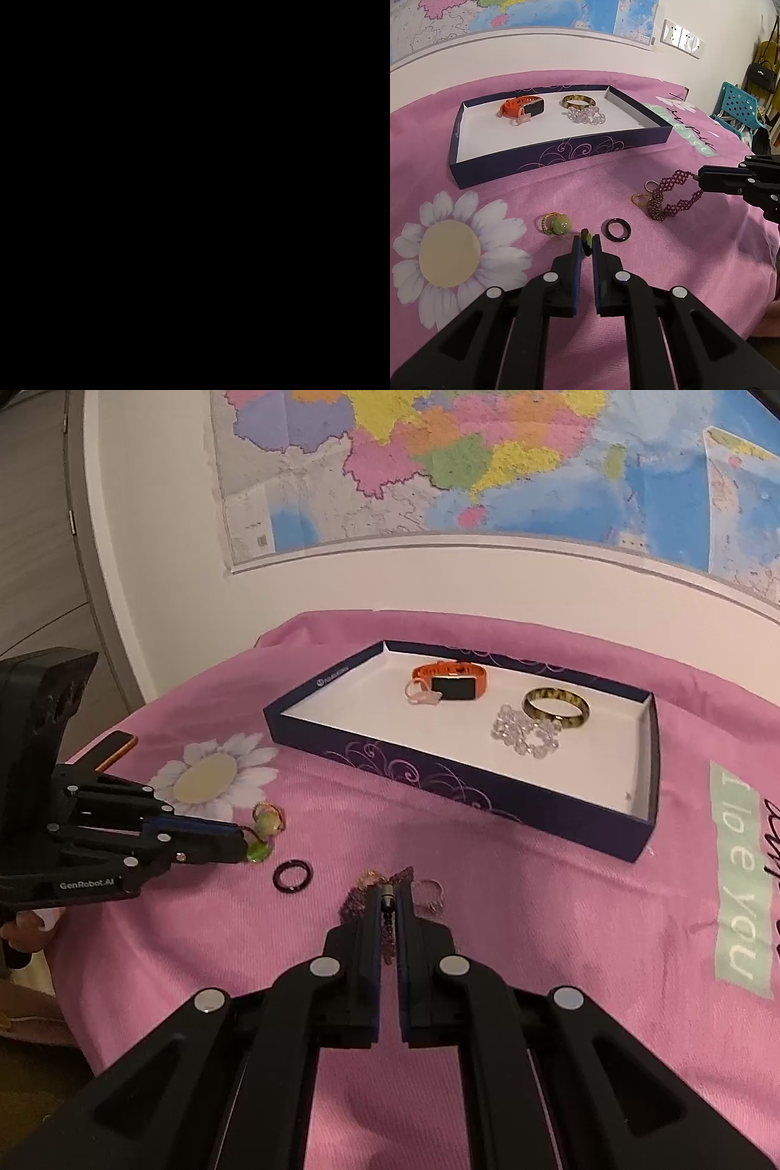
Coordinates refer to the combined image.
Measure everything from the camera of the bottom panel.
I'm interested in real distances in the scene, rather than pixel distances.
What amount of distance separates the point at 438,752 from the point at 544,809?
0.102m

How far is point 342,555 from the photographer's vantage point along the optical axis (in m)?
0.477

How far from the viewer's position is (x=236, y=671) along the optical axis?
19.47 inches

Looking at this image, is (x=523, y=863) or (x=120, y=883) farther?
(x=523, y=863)

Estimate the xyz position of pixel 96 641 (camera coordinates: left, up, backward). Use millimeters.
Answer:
(1017, 508, -916)

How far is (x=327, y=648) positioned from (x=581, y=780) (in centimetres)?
40.8

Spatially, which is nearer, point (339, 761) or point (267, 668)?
point (339, 761)

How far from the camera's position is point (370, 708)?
0.336 m

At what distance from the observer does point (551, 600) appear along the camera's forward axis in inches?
14.31

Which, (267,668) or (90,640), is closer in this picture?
(267,668)

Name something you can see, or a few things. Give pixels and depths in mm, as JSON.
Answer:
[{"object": "phone", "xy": [116, 749], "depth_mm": 345}]

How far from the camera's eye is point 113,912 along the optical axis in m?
0.174

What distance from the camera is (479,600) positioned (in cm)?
41.6

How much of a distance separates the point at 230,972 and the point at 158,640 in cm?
118.8

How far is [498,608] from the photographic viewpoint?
409mm

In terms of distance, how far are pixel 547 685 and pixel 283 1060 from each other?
0.356 meters

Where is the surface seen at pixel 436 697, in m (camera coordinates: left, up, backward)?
(-0.042, 0.074, -0.327)

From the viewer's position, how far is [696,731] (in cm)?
25.0
